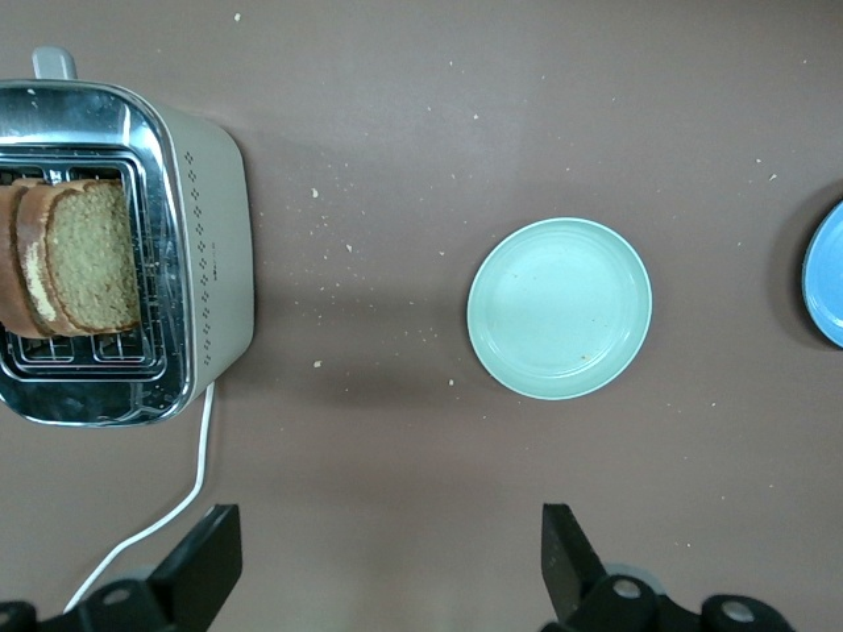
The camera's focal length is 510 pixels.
Suppose a grasp at the current spot misses the toaster. Seen from the camera, which side of the empty grasp is the toaster on, right or left? -> left
Say the toaster is blown leftward. Does it drift toward the middle or the edge of the image? -> the edge
